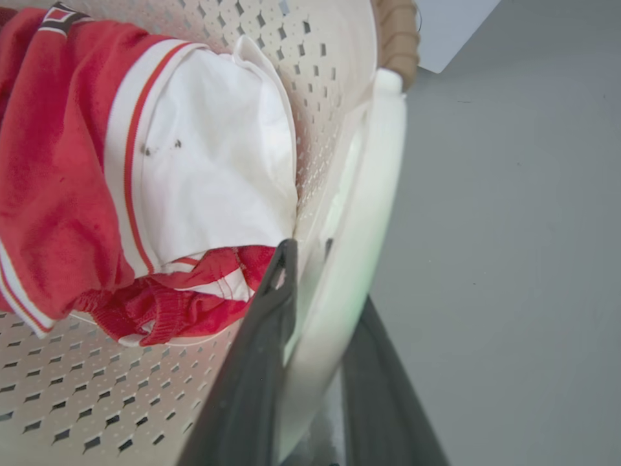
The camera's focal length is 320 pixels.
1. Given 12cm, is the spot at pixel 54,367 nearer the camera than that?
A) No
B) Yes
A
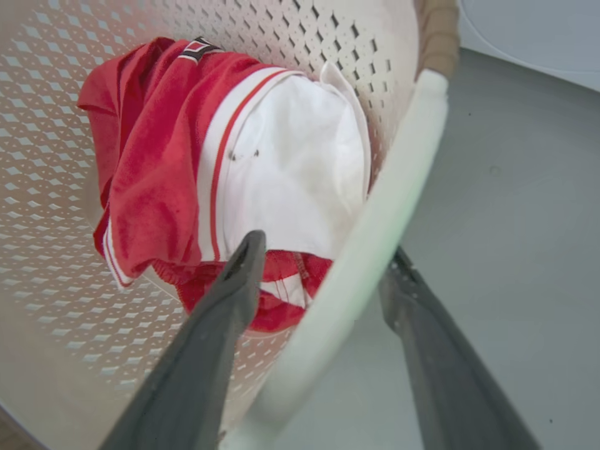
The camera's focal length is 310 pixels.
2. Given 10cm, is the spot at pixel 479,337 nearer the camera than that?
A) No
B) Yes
A
